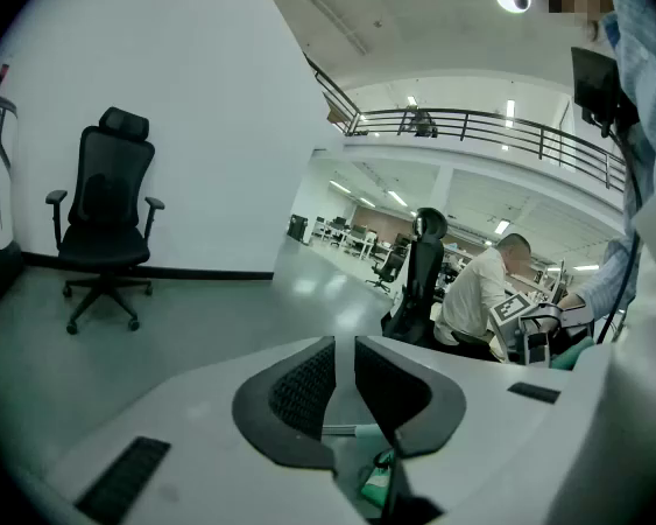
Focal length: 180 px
<question>Work out how far the point at column 333, row 170 is from the camera's viewpoint. (Unit: cm) A rough figure will do. Reply in plain English.</question>
<answer>Approximately 442 cm.</answer>
<question>Estimate the camera's range to the point at column 274, row 259. (Unit: cm) A rough figure will do. Reply in plain English.</question>
<answer>Around 196 cm.</answer>
<question>Camera distance of the point at column 434, row 155 in cm? A rough figure will do. Reply in plain English.</question>
<answer>It's about 227 cm away.</answer>
<question>Estimate how far the point at column 333, row 170 lies from the point at column 339, row 182 in the physical scene. (Unit: cm) A rough figure will do. Reply in plain English.</question>
<answer>About 47 cm.</answer>
